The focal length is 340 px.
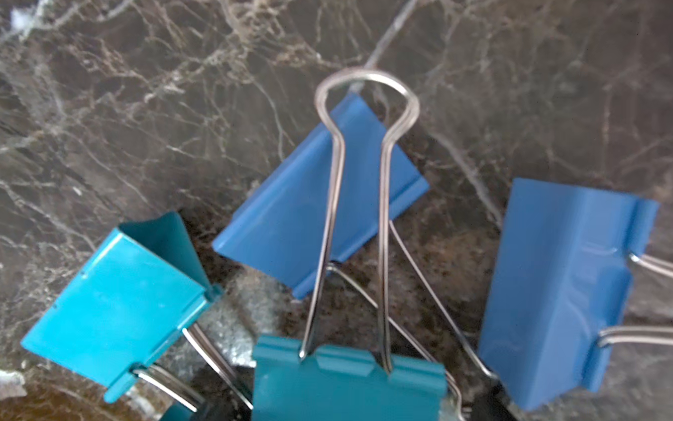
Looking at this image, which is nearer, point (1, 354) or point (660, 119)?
point (660, 119)

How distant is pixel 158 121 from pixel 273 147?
39 mm

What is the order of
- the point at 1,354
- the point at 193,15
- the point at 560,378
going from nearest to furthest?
1. the point at 560,378
2. the point at 193,15
3. the point at 1,354

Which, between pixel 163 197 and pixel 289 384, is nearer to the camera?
pixel 289 384

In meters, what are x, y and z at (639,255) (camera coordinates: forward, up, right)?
(0.083, -0.011, 0.077)

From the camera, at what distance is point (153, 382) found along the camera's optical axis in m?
0.106

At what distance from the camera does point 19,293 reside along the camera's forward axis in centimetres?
13.0

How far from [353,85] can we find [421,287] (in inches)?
2.34

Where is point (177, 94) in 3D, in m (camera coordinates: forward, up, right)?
(0.109, 0.034, -0.050)

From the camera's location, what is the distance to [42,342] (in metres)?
0.100

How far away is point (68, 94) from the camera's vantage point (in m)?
0.115

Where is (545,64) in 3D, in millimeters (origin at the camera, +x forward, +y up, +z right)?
(89, 36, 55)

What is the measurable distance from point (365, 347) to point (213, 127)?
0.082 m

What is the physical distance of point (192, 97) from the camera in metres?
0.108

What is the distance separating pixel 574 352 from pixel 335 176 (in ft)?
0.242

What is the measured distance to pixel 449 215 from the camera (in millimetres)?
99

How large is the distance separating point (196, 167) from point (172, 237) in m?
0.023

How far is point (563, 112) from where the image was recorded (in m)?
0.090

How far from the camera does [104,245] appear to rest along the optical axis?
0.301ft

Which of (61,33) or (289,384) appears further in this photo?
(61,33)

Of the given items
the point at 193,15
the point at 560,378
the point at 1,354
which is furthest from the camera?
the point at 1,354

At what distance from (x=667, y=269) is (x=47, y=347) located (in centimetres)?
17.6

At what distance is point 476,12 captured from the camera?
9.1 cm
